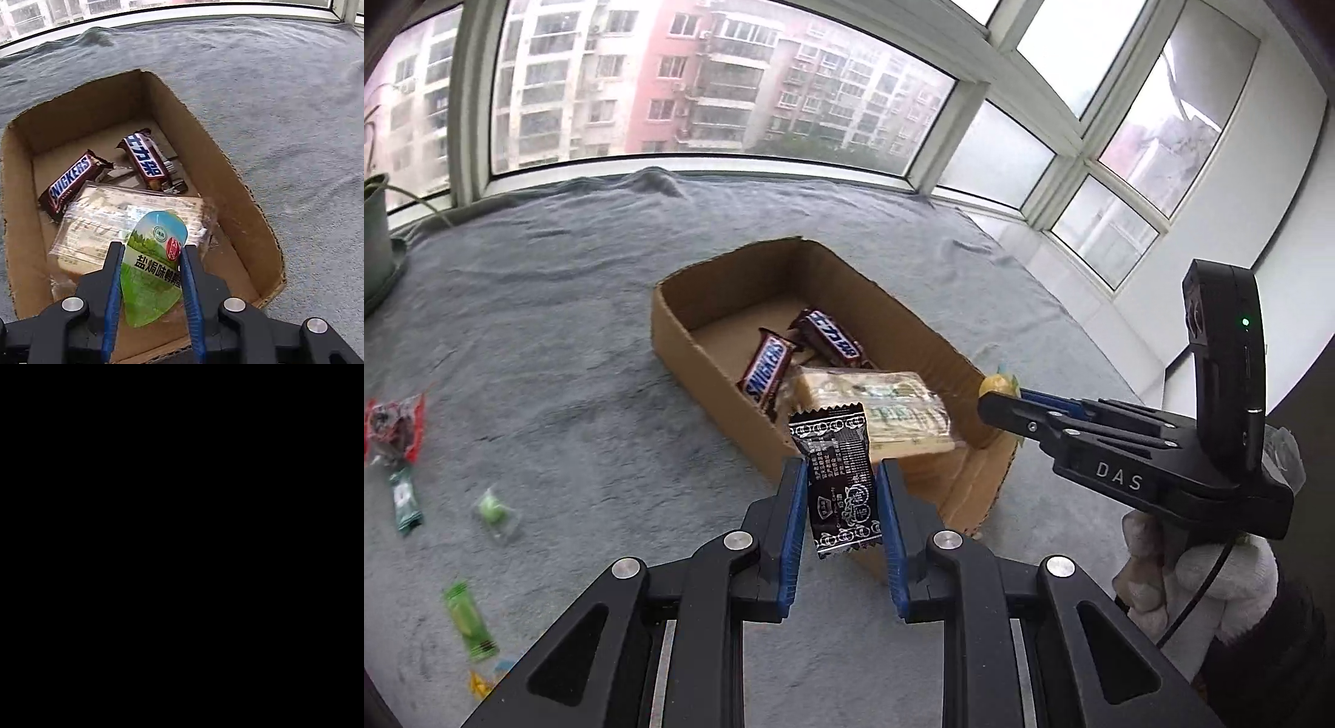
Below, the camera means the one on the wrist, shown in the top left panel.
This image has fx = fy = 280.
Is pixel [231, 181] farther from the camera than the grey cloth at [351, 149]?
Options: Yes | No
No
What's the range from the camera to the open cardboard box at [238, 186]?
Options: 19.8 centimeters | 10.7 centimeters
19.8 centimeters
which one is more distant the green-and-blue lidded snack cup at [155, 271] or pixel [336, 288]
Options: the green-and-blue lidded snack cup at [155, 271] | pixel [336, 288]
pixel [336, 288]
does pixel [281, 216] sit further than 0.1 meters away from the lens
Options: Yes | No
Yes
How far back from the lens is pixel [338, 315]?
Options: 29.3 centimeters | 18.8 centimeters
18.8 centimeters
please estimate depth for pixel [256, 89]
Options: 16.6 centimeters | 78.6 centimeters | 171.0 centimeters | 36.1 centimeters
36.1 centimeters
